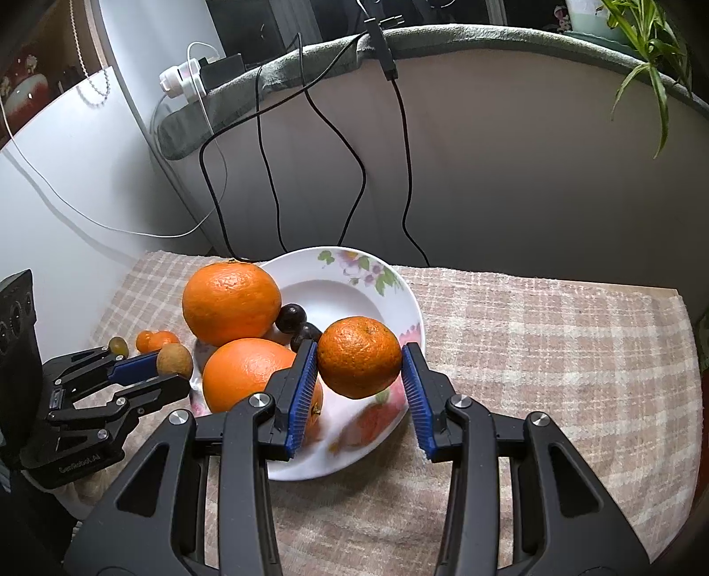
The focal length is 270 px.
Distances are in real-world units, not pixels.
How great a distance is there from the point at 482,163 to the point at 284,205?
0.975ft

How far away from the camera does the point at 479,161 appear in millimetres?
259

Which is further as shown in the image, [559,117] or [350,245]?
[350,245]

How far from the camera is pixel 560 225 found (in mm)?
269

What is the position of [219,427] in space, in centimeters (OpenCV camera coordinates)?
(-4.2, 4.5, 6.6)

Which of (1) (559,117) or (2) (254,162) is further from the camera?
(2) (254,162)

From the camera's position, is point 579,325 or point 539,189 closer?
point 579,325

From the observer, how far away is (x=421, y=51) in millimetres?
184

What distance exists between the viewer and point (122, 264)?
0.38 metres

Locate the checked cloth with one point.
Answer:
[554, 337]

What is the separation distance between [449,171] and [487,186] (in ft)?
0.16

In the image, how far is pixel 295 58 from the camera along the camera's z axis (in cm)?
22.2

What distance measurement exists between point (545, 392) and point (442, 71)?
28.3cm

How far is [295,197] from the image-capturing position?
0.39 metres

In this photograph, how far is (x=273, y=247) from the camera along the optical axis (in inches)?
19.95

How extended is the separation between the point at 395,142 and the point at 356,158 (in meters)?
0.06

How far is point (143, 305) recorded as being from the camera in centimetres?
30.5

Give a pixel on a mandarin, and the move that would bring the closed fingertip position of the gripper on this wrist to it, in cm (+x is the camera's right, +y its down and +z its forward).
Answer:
[359, 357], offset (0.0, -0.6, -2.4)

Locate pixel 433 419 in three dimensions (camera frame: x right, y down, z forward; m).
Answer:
(0.023, 0.041, 0.071)
